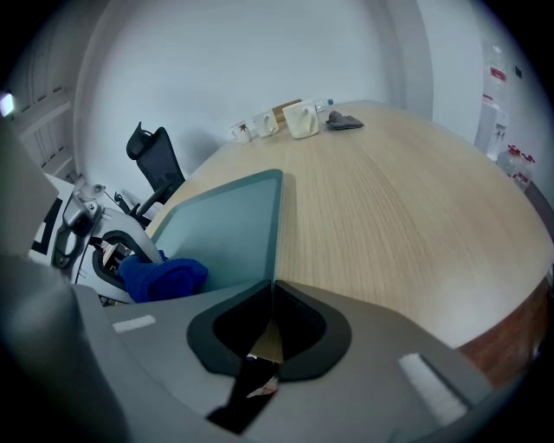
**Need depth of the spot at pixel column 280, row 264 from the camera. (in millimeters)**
approx. 122 millimeters

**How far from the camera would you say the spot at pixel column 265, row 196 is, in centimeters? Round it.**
approx. 19 centimeters

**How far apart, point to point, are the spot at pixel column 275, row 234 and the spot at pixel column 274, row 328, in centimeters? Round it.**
approx. 9 centimeters

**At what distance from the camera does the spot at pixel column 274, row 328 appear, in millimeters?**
approx. 96 millimeters

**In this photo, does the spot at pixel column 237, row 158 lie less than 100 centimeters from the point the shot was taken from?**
yes

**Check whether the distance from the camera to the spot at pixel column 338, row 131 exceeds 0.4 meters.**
no

